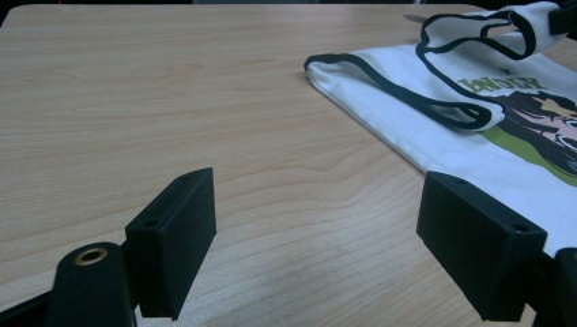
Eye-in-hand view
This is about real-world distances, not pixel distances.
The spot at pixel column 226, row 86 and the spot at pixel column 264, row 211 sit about 14 cm from each other.
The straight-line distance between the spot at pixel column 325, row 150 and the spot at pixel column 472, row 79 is 22 cm.
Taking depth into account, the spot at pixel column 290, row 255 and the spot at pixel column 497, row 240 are 9 cm apart.
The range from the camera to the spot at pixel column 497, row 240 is 7 cm.
